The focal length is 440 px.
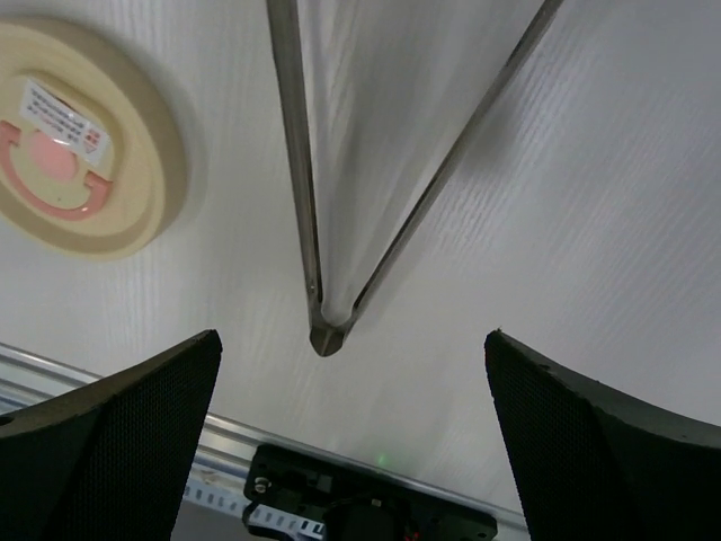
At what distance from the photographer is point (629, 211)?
0.656ft

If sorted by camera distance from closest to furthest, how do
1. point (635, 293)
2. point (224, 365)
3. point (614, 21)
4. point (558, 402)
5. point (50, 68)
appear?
1. point (558, 402)
2. point (614, 21)
3. point (50, 68)
4. point (635, 293)
5. point (224, 365)

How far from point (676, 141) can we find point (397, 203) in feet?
0.394

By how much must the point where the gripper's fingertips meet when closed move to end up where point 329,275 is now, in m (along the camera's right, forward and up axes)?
(-0.013, 0.096, 0.019)

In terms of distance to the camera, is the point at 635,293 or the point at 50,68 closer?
the point at 50,68

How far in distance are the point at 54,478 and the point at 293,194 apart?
170 mm

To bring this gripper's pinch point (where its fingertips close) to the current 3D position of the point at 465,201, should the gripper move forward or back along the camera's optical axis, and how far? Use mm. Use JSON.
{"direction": "forward", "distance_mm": 60}

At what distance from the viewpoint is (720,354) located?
0.771ft

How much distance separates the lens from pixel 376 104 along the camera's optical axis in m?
0.191

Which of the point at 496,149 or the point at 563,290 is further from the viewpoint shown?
the point at 563,290

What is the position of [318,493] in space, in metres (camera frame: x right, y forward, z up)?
(-0.034, 0.355, -0.177)

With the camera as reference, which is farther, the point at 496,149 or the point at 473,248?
the point at 473,248

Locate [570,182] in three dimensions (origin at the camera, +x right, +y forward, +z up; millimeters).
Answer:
(94, 197, 41)

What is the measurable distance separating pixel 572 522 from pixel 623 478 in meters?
0.023

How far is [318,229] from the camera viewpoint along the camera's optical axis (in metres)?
0.230

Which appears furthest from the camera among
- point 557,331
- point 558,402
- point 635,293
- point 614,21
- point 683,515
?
point 557,331

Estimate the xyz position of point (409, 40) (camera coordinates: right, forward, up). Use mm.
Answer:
(20, 176, 94)

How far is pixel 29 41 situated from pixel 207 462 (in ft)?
1.024

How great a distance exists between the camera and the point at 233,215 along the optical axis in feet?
0.765

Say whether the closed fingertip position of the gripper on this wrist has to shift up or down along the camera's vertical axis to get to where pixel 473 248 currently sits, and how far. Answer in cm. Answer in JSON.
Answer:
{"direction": "up", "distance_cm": 3.3}

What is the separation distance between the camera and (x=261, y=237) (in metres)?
0.238

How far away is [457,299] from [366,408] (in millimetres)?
110

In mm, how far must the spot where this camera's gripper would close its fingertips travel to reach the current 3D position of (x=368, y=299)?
101

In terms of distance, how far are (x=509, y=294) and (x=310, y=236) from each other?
110 mm

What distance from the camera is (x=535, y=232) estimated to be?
21.3 centimetres

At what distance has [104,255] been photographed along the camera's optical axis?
239 millimetres

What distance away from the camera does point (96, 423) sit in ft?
0.252
